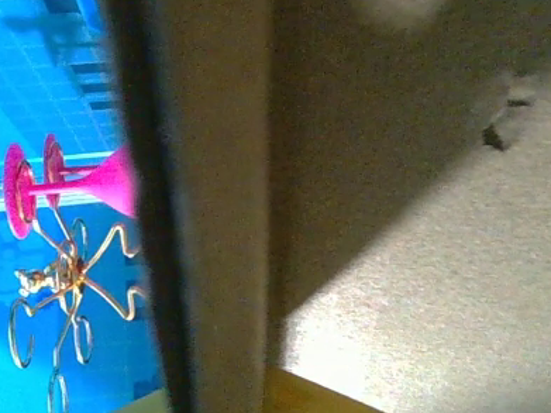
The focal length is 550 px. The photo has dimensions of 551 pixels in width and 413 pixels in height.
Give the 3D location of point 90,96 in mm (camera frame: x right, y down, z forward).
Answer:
(-221, -131, 641)

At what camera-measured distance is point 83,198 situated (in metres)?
0.868

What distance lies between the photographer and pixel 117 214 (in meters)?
0.877

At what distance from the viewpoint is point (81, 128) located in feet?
2.358

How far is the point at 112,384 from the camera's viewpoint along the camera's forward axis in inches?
31.84

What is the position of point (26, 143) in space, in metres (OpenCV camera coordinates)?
(-0.346, -0.088, 0.740)

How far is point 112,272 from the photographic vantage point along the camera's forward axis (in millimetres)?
856

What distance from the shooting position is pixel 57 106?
0.653m

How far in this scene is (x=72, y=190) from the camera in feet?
1.385

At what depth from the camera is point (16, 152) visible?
406mm

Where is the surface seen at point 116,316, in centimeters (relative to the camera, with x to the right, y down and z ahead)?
(-24.5, 16.8, 83.6)

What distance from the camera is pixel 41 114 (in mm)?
667
